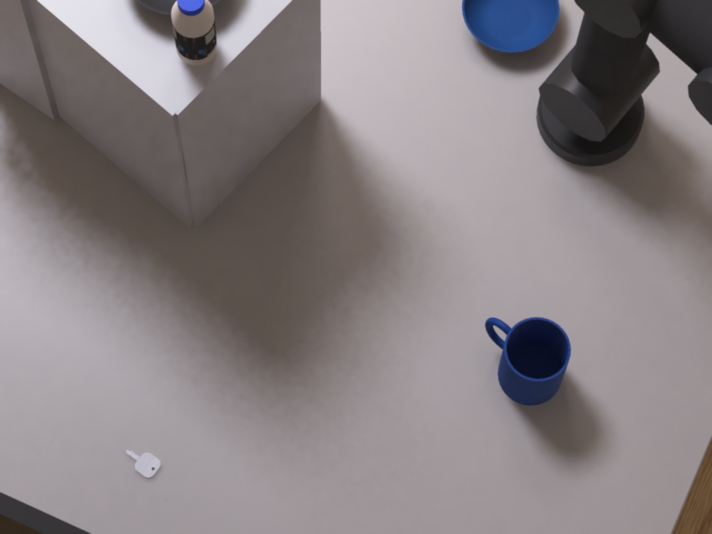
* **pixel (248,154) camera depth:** 301 centimetres
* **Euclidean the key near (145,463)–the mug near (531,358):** 50 centimetres
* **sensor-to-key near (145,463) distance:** 294 centimetres
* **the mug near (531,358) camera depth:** 299 centimetres
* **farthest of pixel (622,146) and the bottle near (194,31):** pixel (622,146)
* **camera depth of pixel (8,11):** 281 centimetres
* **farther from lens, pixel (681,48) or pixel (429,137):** pixel (429,137)
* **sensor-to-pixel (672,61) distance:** 313 centimetres
